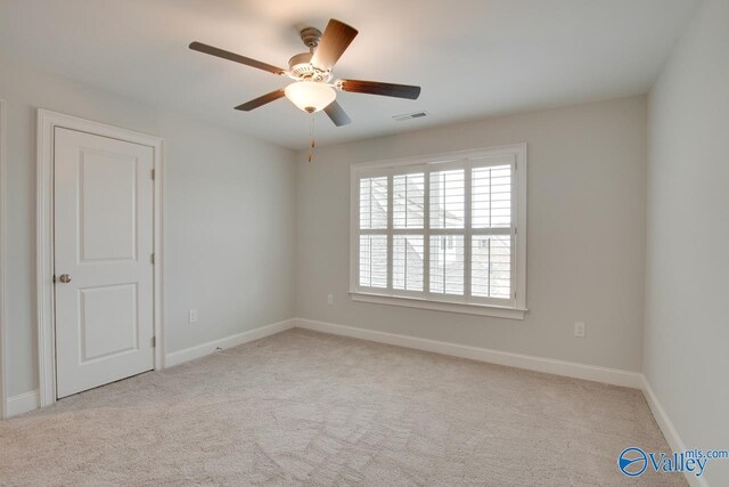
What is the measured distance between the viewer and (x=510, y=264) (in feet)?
11.5

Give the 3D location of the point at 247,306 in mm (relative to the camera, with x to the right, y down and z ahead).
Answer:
(-1431, 768, 4328)

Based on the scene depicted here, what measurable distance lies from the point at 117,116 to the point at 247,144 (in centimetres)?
141

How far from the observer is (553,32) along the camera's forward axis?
208 centimetres

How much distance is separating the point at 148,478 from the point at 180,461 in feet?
0.56

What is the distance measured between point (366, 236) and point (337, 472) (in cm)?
284

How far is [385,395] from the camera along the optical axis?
113 inches

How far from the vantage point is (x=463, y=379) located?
3.19 metres

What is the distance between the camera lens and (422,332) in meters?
4.01

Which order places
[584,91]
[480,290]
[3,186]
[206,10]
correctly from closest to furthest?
[206,10] < [3,186] < [584,91] < [480,290]

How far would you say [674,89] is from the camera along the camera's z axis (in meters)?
2.26

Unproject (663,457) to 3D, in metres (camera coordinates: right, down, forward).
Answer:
(1.75, 1.26, 2.07)

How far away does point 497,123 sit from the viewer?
11.7 ft

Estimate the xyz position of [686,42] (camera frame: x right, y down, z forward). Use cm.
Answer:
(185, -115, 203)

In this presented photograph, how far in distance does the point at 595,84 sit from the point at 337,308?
3.55m

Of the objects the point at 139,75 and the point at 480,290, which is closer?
the point at 139,75

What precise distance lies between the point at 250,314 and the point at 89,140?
2.40 metres

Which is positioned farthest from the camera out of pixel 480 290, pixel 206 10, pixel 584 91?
pixel 480 290

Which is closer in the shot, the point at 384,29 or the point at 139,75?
the point at 384,29

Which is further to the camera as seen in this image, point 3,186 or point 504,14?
point 3,186

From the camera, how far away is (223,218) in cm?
401

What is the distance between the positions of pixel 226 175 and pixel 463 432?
11.3 ft

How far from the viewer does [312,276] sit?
488 centimetres
